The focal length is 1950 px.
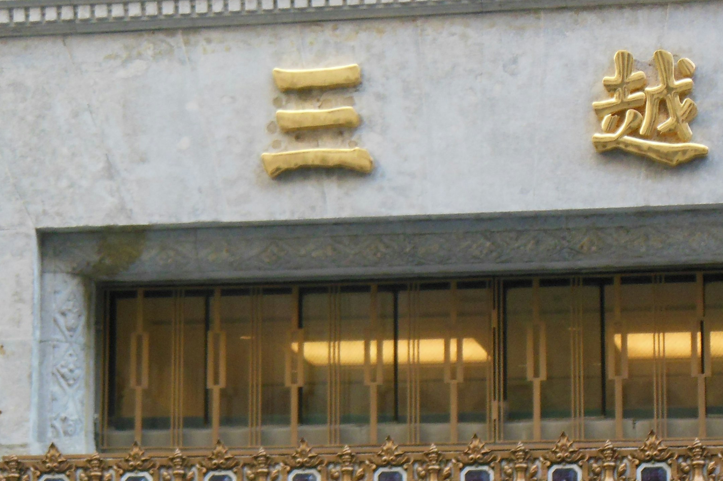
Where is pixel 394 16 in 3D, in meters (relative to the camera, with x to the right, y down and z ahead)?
(0.24, -1.60, 14.03)

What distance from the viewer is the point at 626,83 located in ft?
44.7

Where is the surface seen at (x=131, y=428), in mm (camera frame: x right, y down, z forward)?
(-1739, 1420, 14702)

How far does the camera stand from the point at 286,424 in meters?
14.6

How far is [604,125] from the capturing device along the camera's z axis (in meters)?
13.6

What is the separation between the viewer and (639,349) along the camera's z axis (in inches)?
562

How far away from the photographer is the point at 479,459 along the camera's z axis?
12917mm

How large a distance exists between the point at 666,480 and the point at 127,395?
14.1 feet

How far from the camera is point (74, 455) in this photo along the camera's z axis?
43.7 feet

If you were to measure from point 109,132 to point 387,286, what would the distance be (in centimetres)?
238

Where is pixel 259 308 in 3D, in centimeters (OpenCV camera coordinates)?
(-77, 51, 1478)

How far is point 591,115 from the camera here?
13.7 meters

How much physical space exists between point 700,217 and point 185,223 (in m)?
3.65

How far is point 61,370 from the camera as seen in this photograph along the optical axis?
46.7ft

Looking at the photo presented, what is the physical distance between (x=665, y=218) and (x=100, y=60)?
424 centimetres

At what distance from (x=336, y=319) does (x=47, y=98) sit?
2709 millimetres

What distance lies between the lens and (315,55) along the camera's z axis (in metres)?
14.1

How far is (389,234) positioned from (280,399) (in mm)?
1576
